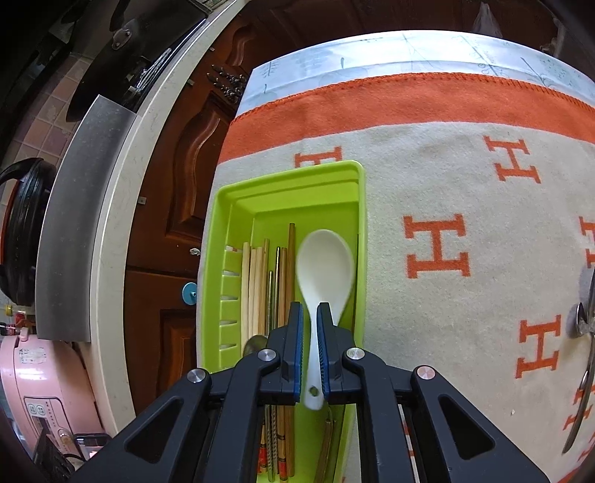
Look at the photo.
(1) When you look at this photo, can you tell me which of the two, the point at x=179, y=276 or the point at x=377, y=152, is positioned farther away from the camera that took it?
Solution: It's the point at x=179, y=276.
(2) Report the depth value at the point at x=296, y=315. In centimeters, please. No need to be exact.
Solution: It's roughly 11 cm from the lens.
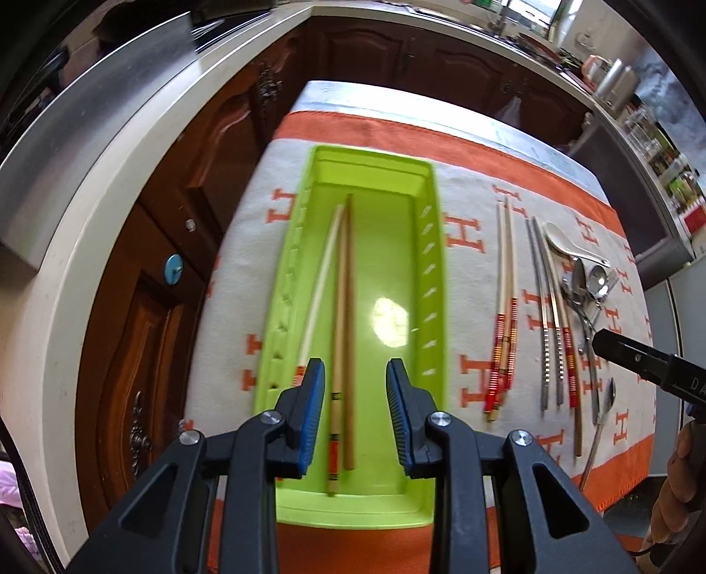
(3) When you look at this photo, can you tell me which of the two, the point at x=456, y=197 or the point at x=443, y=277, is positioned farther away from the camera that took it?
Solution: It's the point at x=456, y=197.
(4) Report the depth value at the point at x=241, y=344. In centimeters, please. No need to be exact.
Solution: It's roughly 20 cm from the lens.
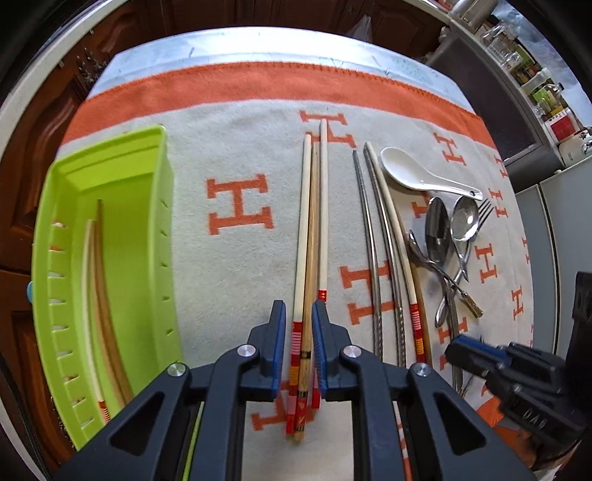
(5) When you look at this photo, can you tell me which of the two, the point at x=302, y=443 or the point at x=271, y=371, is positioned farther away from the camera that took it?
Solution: It's the point at x=302, y=443.
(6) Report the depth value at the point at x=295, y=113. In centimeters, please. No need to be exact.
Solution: It's roughly 18 cm from the lens.
